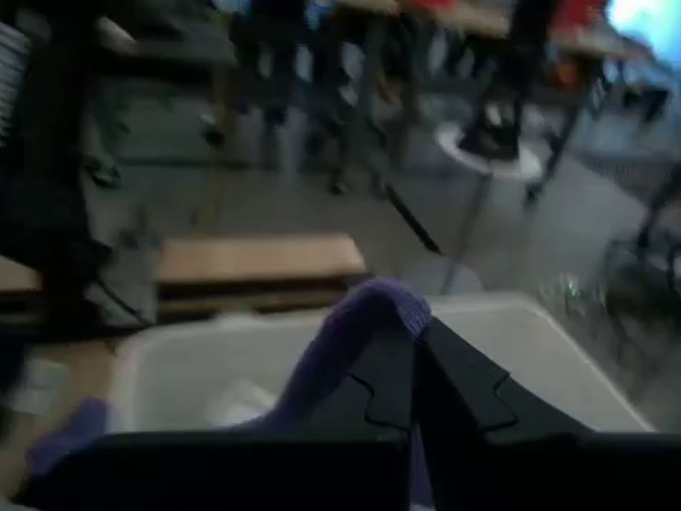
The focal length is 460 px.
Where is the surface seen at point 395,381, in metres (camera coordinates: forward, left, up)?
(0.072, -0.009, -0.020)

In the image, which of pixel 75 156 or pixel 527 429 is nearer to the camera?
pixel 527 429

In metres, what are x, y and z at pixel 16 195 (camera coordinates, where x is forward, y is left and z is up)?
(0.414, 0.282, 0.052)

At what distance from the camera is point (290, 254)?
692 millimetres

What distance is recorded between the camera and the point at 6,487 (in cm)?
39.5

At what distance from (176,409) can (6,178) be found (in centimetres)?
26.2

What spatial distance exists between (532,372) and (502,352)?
0.028m

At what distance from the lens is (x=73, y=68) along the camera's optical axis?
443 millimetres

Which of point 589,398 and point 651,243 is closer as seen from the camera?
point 589,398

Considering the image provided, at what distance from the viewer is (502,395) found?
0.067 metres

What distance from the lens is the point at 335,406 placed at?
2.57 inches

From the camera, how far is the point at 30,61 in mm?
413

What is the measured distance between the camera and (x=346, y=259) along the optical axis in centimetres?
70.9

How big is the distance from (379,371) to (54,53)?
485mm

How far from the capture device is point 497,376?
73mm

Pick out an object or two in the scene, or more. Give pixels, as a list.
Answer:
- purple-blue garment [358,341]

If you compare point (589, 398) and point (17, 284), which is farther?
point (17, 284)

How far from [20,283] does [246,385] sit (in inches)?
12.26
